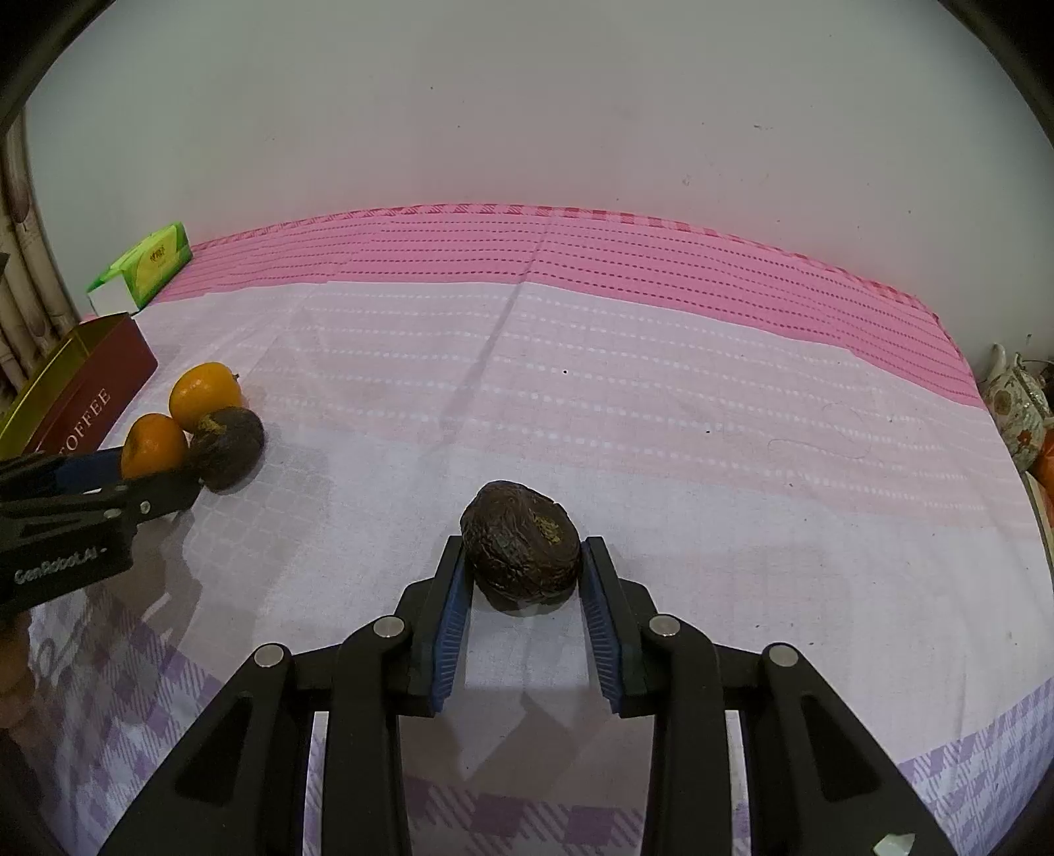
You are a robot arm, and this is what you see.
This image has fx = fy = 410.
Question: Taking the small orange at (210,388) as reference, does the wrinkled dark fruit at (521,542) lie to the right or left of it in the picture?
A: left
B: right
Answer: B

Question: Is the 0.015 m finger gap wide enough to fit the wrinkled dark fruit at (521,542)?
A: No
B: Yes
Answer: A

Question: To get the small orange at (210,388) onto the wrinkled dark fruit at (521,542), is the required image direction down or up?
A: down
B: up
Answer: A

